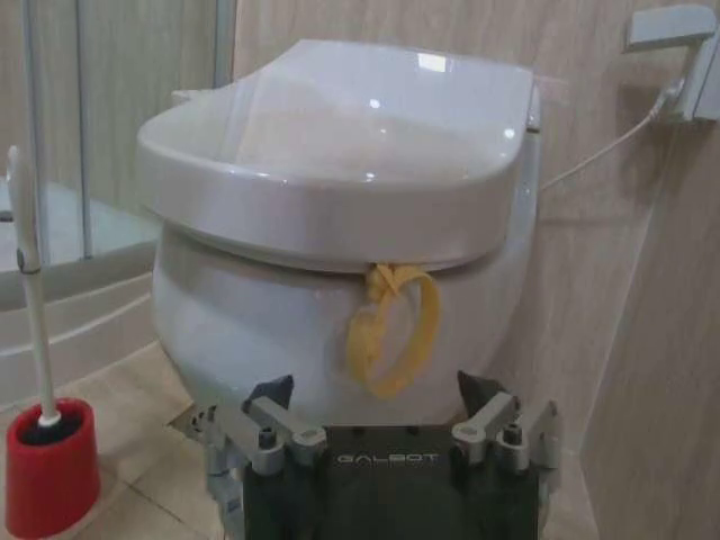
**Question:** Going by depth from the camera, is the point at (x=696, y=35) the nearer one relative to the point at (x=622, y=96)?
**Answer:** yep

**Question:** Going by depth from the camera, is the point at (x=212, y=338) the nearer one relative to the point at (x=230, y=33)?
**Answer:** yep

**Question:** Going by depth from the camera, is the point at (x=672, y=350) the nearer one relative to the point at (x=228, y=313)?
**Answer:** nope

